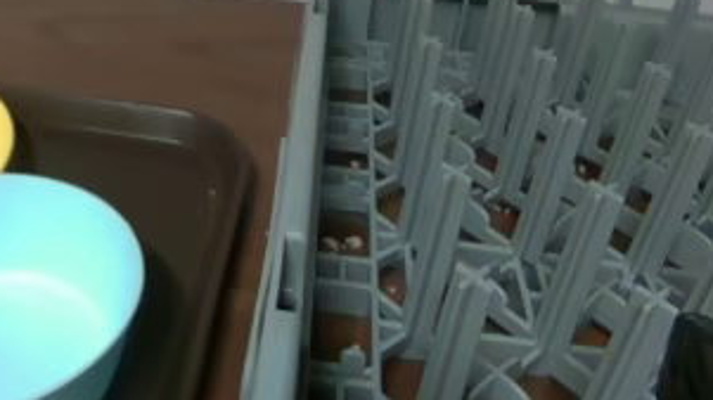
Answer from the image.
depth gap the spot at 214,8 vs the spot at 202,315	25 cm.
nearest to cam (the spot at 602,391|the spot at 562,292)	The spot at 602,391.
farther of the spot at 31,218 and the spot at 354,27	The spot at 354,27.
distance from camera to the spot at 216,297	33 cm.
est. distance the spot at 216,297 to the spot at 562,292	14 cm.
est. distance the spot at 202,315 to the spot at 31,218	8 cm.
